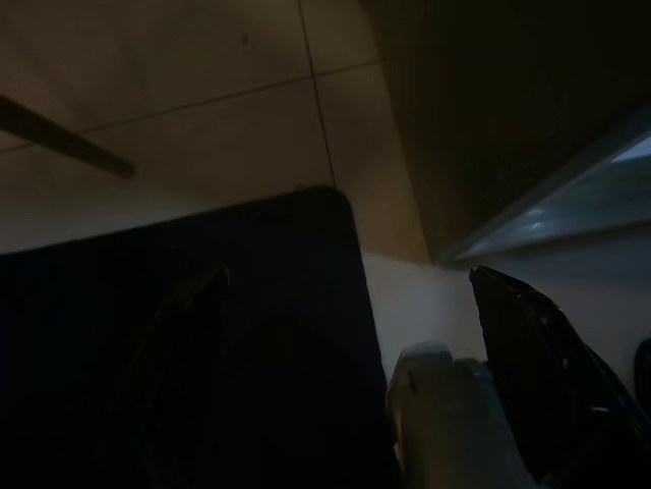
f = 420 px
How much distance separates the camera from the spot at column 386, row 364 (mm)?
547 mm
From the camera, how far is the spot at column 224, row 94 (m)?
0.642 m
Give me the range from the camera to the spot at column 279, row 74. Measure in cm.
63.8 cm
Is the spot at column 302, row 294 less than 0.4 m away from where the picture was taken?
no
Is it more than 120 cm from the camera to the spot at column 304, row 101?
no
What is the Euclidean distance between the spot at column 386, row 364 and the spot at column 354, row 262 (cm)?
14.2 cm
